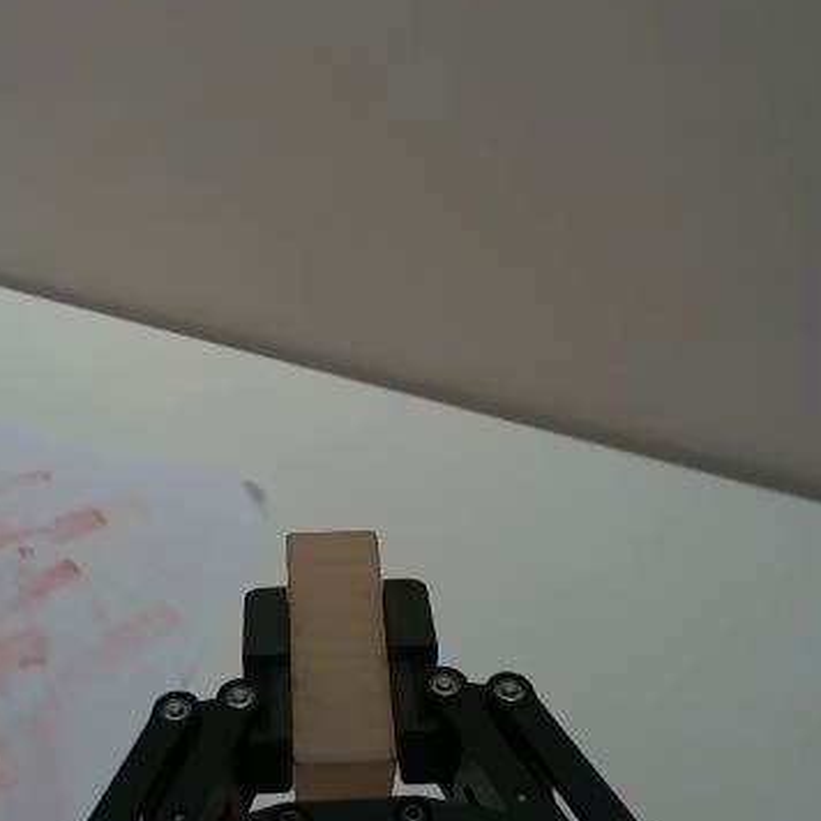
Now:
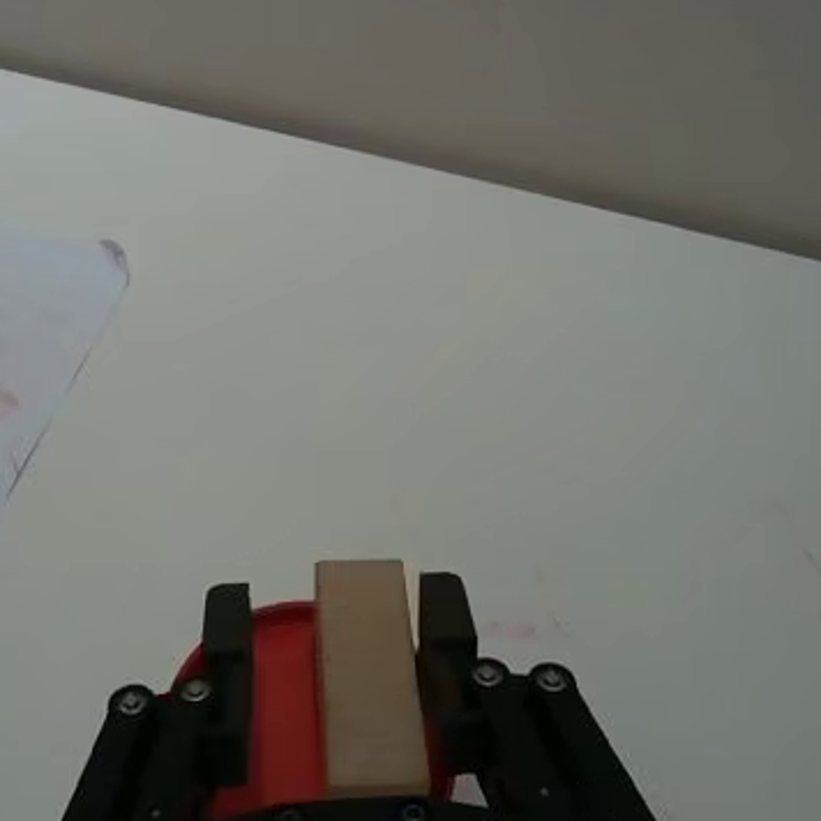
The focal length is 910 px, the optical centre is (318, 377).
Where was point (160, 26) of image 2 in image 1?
[287, 298]
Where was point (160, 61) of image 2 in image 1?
[284, 322]
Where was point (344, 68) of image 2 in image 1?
[438, 335]
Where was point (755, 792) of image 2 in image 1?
out of view
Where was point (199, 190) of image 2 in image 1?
[321, 437]
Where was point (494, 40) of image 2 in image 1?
[563, 320]
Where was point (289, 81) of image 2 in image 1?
[390, 343]
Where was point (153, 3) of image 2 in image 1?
[284, 281]
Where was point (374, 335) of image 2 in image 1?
[470, 567]
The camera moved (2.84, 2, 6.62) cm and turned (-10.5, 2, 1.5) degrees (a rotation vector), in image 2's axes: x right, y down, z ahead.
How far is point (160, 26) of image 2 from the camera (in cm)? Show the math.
In image 1: (287, 298)
Lens distortion: small
Corrected for the turn = (287, 298) rotated by (10.5, -2, -1.5) degrees = (249, 126)
Parallax in y = 126 - 26 = 100 px
Pixels from centre = 126 - 377 = -251 px
Depth = (focal length · move down - pixels from centre · move ahead) / parallax = (910 · 2 - (-251) · 6.62) / 100 = (1820 - (-1661.62)) / 100 = 3481.62 / 100 = 34.8 cm
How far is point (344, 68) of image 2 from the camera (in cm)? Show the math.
In image 1: (438, 335)
Lens distortion: small
Corrected for the turn = (438, 335) rotated by (10.5, -2, -1.5) degrees = (405, 162)
Parallax in y = 162 - 68 = 94 px
Pixels from centre = 162 - 377 = -215 px
Depth = (focal length · move down - pixels from centre · move ahead) / parallax = (910 · 2 - (-215) · 6.62) / 94 = (1820 - (-1423.3)) / 94 = 3243.3 / 94 = 34.5 cm
